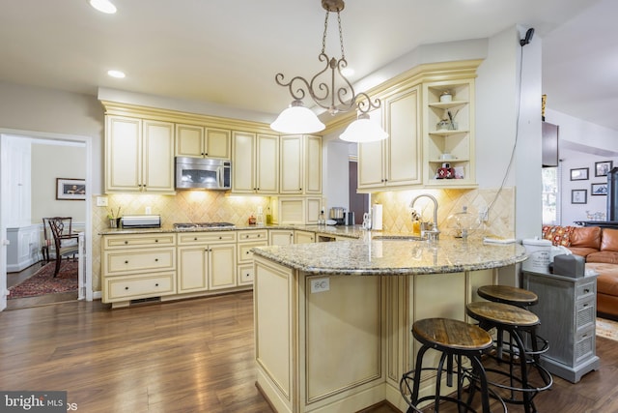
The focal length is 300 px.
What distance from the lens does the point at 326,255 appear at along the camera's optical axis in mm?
1681

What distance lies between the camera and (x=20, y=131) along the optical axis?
3629 mm

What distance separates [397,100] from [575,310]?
228 cm

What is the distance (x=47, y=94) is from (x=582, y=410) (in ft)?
19.4

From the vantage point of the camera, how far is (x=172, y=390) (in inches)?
79.9

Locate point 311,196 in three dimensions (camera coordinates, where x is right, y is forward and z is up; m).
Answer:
(0.04, 4.88, 0.16)

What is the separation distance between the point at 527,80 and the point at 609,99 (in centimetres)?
289

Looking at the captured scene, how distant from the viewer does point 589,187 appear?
6820 mm

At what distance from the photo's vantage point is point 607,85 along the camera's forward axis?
3.72 metres

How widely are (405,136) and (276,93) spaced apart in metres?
1.81

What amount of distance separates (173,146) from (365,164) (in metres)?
2.61

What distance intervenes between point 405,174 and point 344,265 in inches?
74.9

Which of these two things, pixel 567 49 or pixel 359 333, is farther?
pixel 567 49

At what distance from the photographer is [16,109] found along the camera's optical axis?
11.9 feet

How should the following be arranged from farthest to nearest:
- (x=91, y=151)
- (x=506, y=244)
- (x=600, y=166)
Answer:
1. (x=600, y=166)
2. (x=91, y=151)
3. (x=506, y=244)

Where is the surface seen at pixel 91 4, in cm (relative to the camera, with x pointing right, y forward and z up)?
(-158, 218, 146)

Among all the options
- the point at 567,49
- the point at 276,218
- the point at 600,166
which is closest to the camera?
the point at 567,49

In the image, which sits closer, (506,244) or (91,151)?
(506,244)

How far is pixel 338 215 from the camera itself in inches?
179

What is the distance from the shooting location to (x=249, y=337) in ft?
9.37

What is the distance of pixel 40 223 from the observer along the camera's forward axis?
6.51 metres

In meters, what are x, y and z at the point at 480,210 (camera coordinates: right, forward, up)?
(1.53, 2.68, -0.03)

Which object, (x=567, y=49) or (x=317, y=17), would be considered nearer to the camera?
(x=317, y=17)
